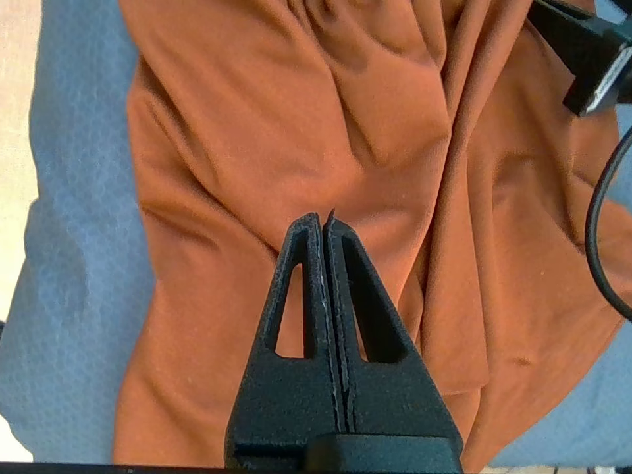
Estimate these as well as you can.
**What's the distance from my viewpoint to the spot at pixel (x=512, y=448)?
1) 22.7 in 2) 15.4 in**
2

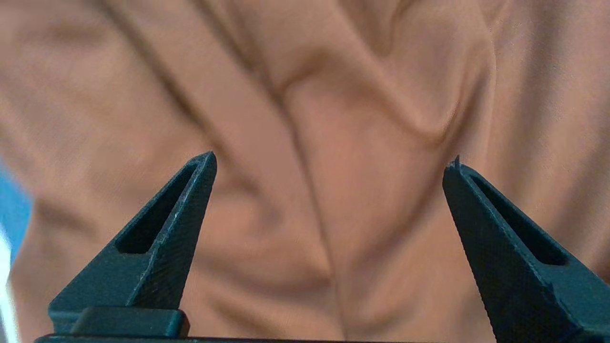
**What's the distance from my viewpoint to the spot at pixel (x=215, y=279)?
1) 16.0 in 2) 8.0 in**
2

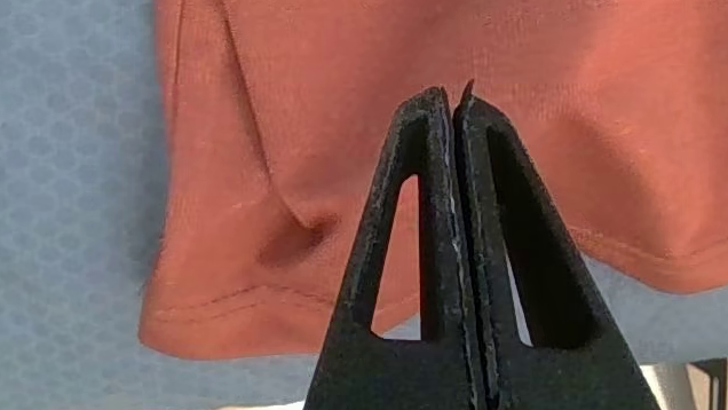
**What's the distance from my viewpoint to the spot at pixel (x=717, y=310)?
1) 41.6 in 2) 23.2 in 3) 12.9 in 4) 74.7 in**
3

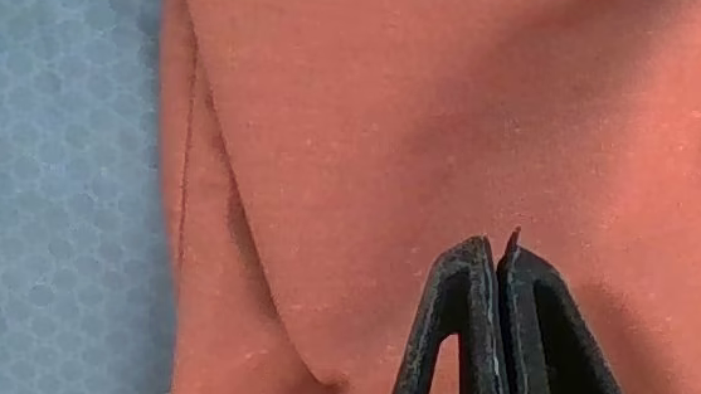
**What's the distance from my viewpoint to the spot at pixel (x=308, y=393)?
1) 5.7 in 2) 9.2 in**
2

